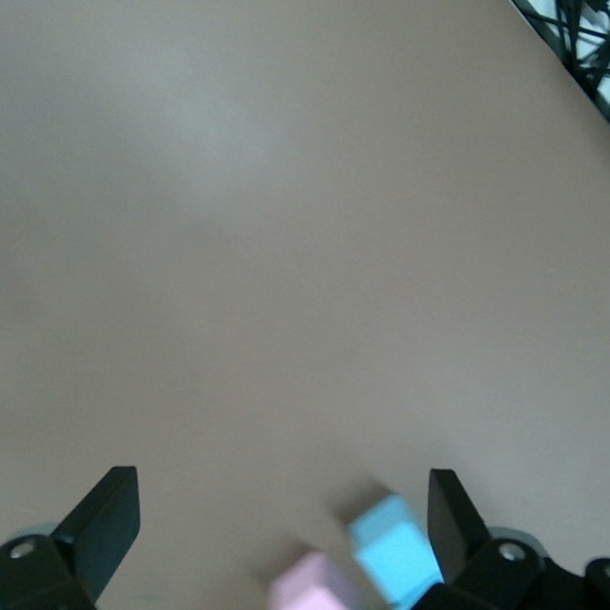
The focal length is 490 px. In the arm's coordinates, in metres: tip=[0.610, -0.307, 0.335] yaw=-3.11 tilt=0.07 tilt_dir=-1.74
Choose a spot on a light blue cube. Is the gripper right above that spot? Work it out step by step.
Light blue cube: pixel (393, 555)
Where the gripper would land: (300, 364)
Offset right in the picture ≈ 0.084 m
Offset up in the picture ≈ -0.173 m
Picture right, in the arm's axes = (cos(yaw), sin(yaw)) = (cos(-3.11), sin(-3.11)) = (-1.000, -0.032)
Picture up, in the arm's axes = (-sin(yaw), cos(yaw)) = (0.032, -1.000)
Move = offset right × picture right + offset up × picture up = 0.084 × (-1.000, -0.032) + (-0.173) × (0.032, -1.000) = (-0.090, 0.170) m
New position = tip + move = (0.610, -0.307) + (-0.090, 0.170) = (0.520, -0.137) m
Distance to move = √((-0.090)² + 0.170²) = 0.192 m
Lined up (within 0.02 m)? 0.192 ≥ 0.02, so no
